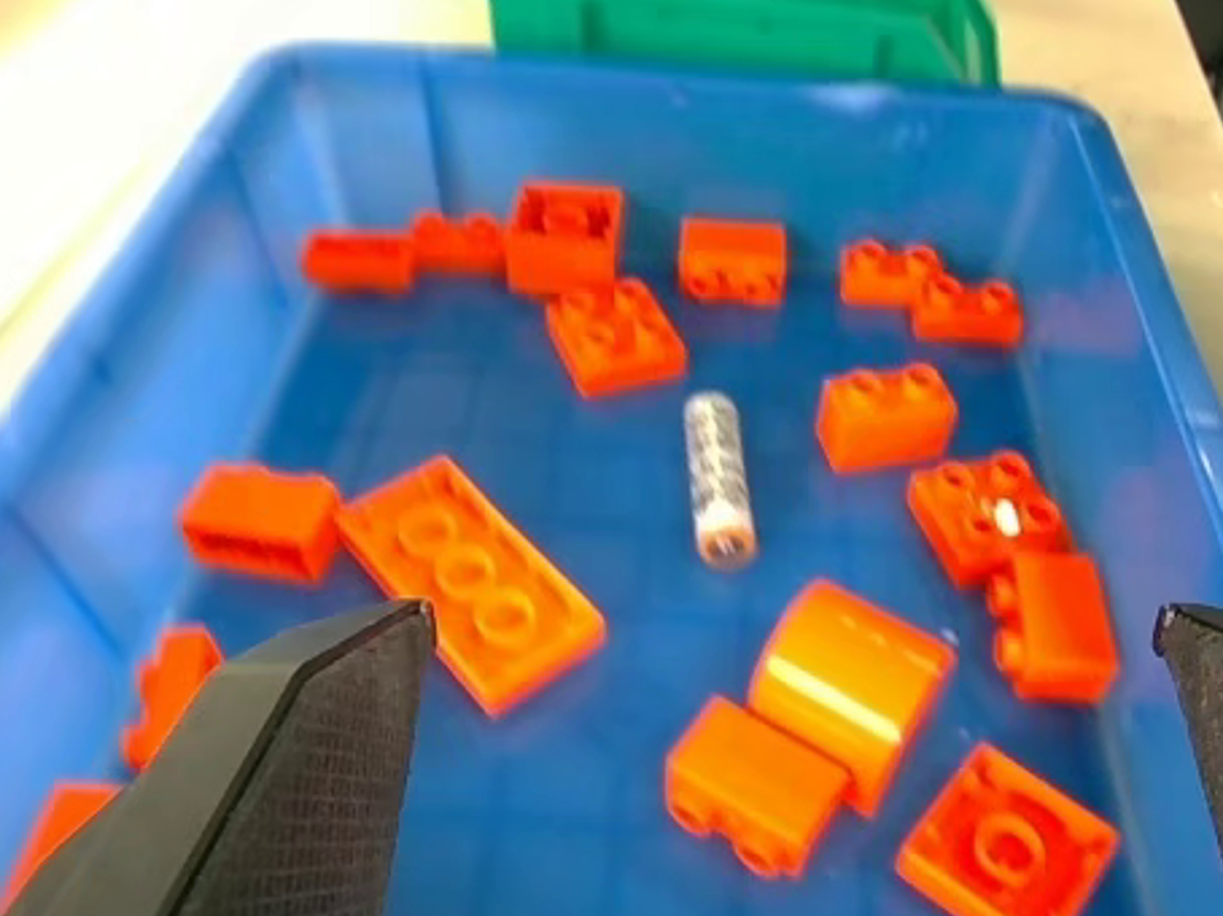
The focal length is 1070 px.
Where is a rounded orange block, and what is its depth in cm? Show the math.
Position in the image: (847, 674)
Edges: (763, 652), (914, 734)
Size in pixels = sqrt((914 - 763)**2 + (734 - 652)**2) = 172 px
Actual size ~ 3.3 cm
Distance = focal length * actual size / size in pixels = 1070 * 3.3 / 172 = 20.5 cm
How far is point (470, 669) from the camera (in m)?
0.22
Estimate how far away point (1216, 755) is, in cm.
9.3
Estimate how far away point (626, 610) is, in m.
0.24
